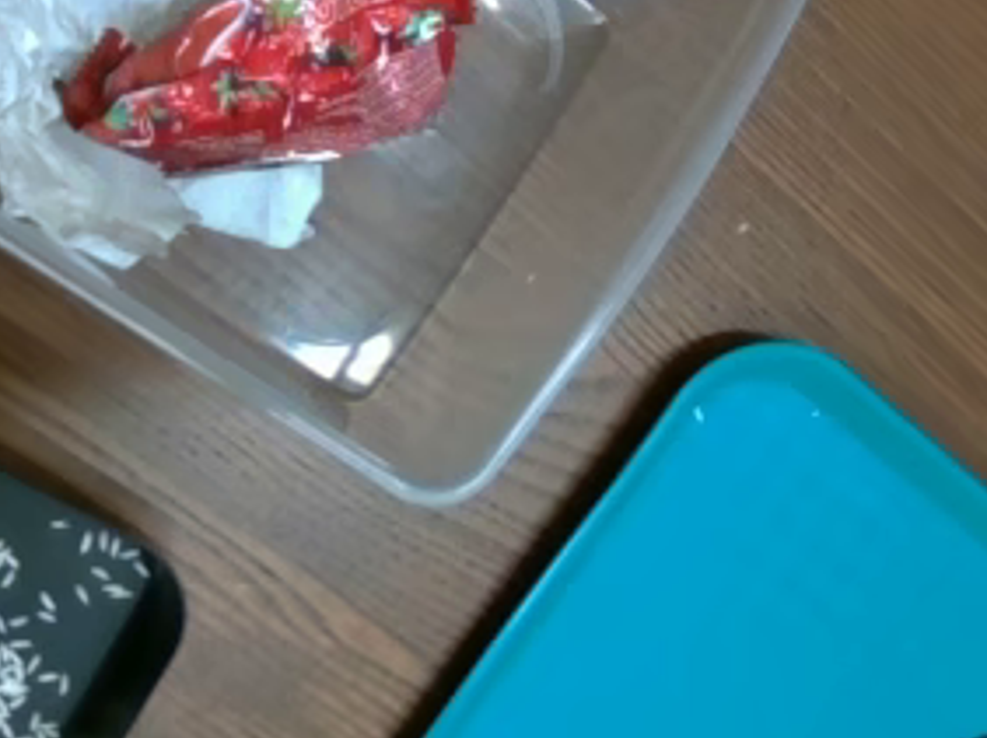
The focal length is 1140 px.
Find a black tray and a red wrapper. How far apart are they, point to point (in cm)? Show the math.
Black tray: at (106, 641), depth ≈ 36.8 cm
Red wrapper: at (302, 71), depth ≈ 30.8 cm
Gap across the image ≈ 18.2 cm
Depth gap = 36.8 - 30.8 = 6.0 cm
Straight-line distance = √(gap across the image² + depth gap²) = √(18.2² + 6.0²) = 19.2 cm
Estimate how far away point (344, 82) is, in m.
0.32
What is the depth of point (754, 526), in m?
0.42
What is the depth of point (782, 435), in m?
0.42
